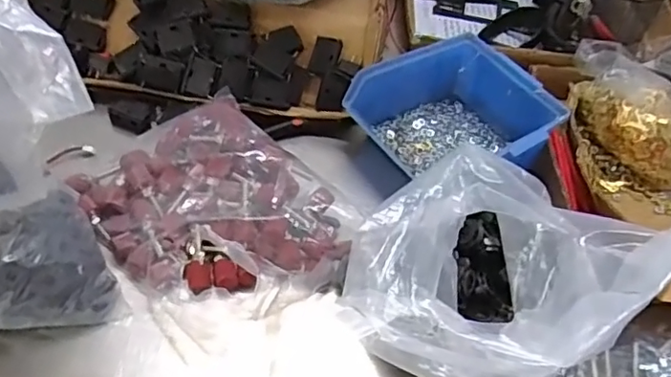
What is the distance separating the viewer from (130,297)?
387 mm

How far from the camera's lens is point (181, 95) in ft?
1.62

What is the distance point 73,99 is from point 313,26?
27.7 cm

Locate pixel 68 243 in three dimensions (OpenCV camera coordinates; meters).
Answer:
(-0.165, 0.034, 0.357)

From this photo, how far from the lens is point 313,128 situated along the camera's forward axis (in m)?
0.50

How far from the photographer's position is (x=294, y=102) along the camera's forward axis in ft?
1.67

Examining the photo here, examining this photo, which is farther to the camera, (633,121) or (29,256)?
(633,121)

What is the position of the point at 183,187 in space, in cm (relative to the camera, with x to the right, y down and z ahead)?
(-10.9, -0.1, 41.6)

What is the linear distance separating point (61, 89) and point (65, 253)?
0.13m

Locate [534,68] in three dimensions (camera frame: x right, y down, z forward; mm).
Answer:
(183, -110, 532)

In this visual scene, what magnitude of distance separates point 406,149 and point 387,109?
0.04 meters

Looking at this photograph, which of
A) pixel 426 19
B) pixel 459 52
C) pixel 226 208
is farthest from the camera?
pixel 426 19

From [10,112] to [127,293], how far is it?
0.517 ft

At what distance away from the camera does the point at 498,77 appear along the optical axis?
49.1cm

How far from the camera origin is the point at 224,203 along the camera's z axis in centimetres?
40.7

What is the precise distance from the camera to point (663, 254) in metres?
0.27

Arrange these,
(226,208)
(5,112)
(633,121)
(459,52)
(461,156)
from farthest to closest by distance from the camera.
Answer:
(459,52), (633,121), (226,208), (461,156), (5,112)

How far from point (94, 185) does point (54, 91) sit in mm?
169

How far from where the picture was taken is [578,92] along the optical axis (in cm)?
50.9

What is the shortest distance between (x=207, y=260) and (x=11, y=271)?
118 mm

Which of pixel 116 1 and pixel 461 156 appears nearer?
pixel 461 156

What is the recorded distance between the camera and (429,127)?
0.51 metres

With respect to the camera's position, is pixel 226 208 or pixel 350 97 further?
pixel 350 97
